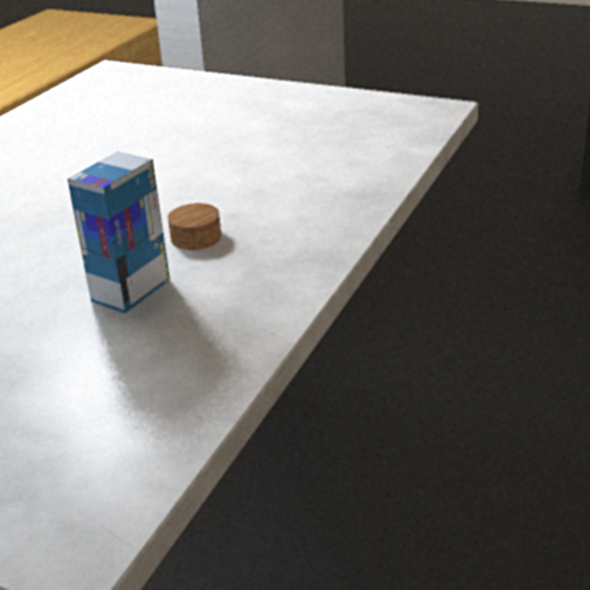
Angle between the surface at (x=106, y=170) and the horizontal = 0°
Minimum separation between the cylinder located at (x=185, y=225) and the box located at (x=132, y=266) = 55 millimeters
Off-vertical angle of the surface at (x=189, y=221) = 88°
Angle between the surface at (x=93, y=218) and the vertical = 0°
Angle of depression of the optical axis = 33°
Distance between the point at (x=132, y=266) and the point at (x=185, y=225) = 115 millimeters
